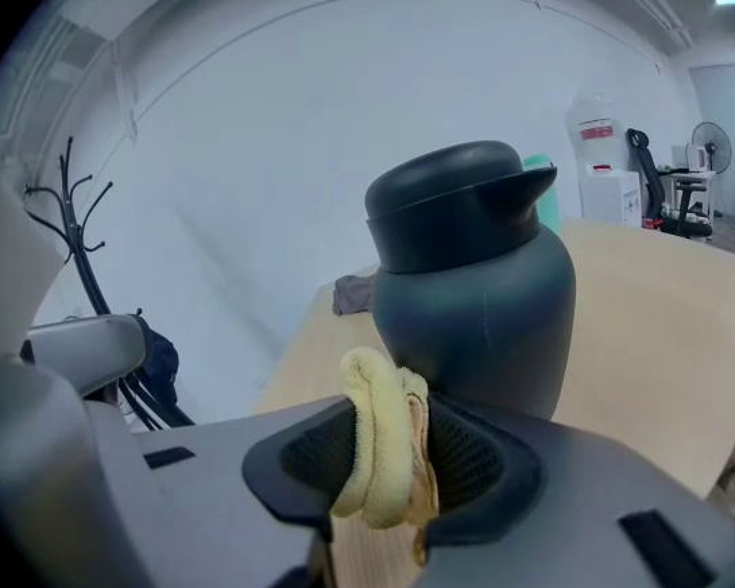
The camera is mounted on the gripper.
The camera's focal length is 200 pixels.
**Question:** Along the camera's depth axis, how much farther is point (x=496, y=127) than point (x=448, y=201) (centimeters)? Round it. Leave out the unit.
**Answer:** 64

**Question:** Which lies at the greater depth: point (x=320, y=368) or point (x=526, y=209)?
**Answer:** point (x=320, y=368)

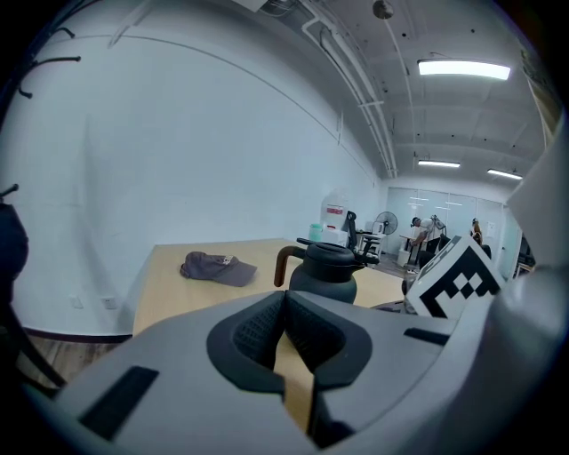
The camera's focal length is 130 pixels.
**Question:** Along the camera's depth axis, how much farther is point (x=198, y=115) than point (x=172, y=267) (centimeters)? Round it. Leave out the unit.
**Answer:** 17

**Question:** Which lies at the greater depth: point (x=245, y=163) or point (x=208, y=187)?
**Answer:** point (x=245, y=163)

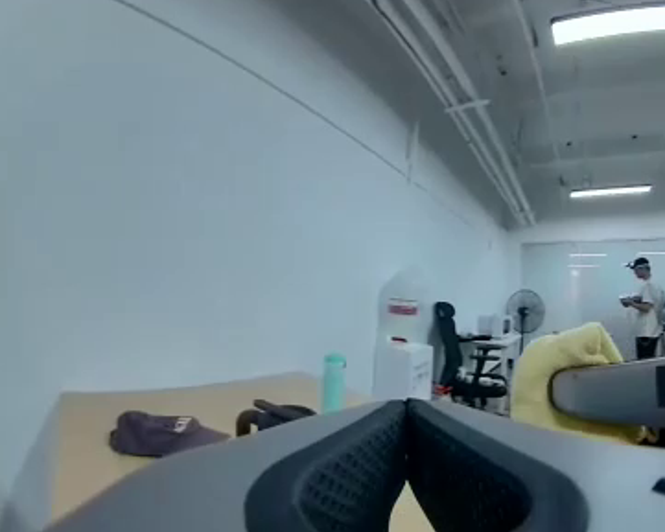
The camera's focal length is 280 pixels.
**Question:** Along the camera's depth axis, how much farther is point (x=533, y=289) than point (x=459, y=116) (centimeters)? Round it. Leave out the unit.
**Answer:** 185

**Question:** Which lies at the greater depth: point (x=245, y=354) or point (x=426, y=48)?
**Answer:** point (x=426, y=48)

